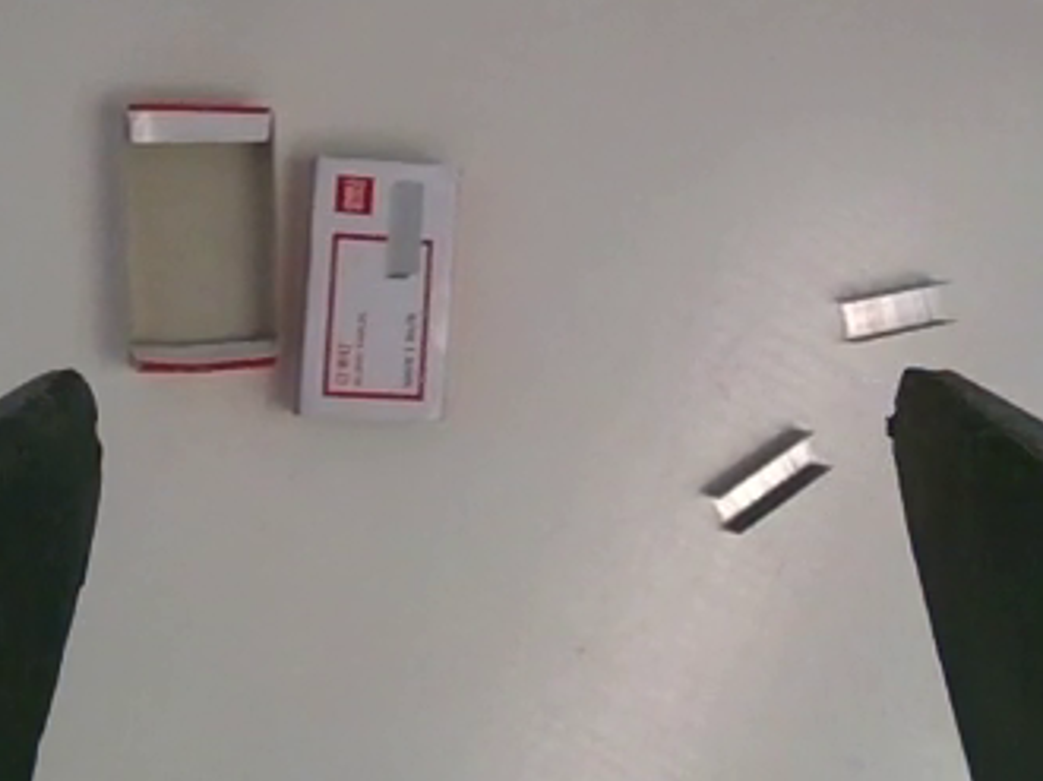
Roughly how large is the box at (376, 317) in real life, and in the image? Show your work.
True span ≈ 6.7 cm
Endpoints: (370, 417), (387, 161)
Span in pixels = √((387 - 370)² + (417 - 161)²) = 257 px
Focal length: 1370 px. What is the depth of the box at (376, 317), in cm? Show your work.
Distance from the camera = focal length · true span / span in pixels = 1370 · 6.7 / 257 = 35.7 cm
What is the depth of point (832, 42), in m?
0.413
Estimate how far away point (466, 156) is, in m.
0.379
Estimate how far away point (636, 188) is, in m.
0.393
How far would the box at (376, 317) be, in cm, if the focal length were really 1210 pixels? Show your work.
Distance from the camera = focal length · true span / span in pixels = 1210 · 6.7 / 257 = 31.5 cm
